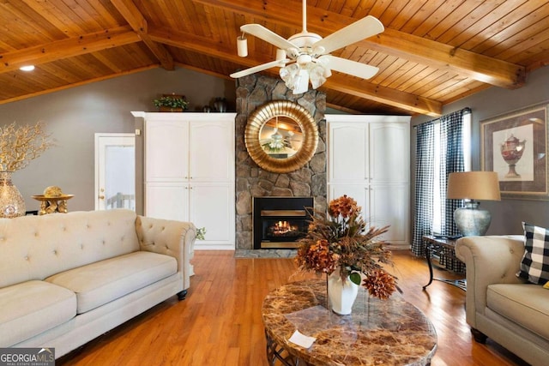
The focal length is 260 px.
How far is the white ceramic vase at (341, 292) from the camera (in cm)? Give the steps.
Endpoints: (338, 270), (338, 314)
Physical span ≈ 25.4 cm
Apparent span = 314 - 270 = 44 px
Depth = focal length · physical span / apparent span = 260 · 25.4 / 44 = 150.1 cm
